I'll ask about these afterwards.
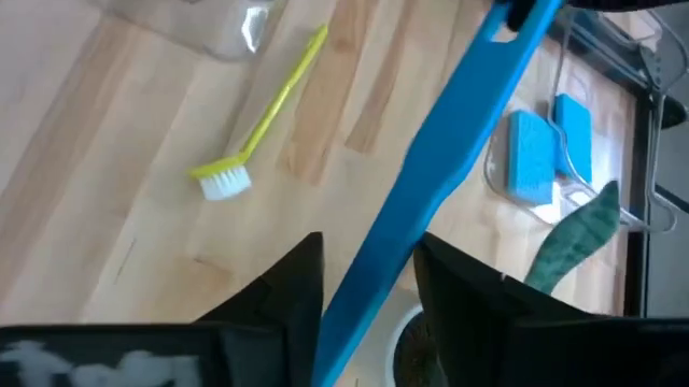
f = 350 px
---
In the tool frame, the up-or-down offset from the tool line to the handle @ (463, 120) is 3.8 cm up.
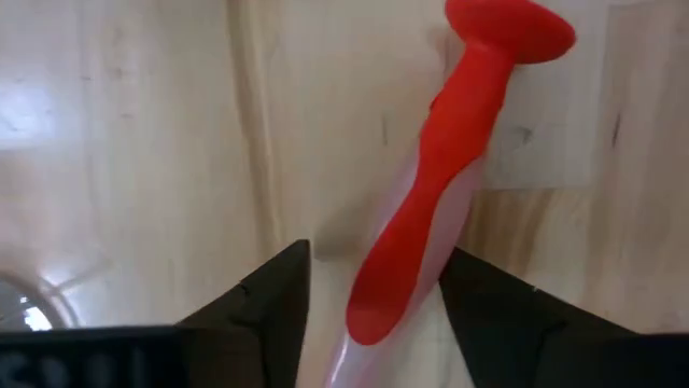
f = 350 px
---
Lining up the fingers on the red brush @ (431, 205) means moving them 0.9 cm to the right and 2.7 cm up.
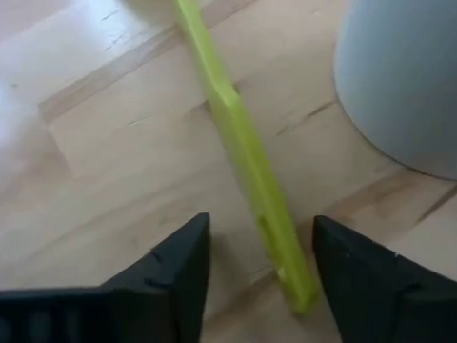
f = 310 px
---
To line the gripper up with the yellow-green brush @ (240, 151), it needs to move 0.9 cm to the left.
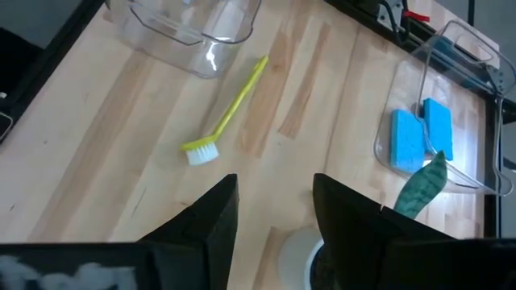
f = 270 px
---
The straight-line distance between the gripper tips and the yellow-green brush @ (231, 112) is 25.7 cm.
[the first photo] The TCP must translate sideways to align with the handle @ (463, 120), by 2.7 cm to the right.
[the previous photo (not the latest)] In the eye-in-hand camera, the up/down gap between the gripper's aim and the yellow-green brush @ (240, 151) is 2.7 cm up.
